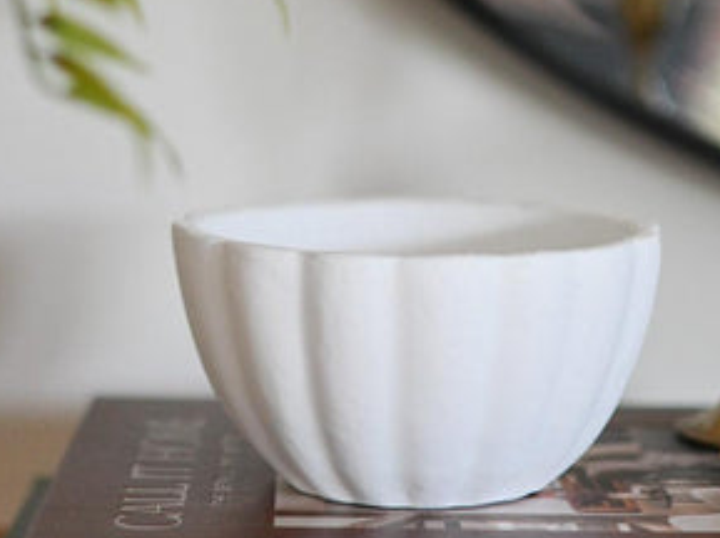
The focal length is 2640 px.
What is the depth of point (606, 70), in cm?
91.2
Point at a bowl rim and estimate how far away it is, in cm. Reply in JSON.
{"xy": [262, 245], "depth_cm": 70.5}
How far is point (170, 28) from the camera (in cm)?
92.2
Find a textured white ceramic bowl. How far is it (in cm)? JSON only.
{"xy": [419, 339], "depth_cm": 68.0}
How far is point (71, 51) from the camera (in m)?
0.908
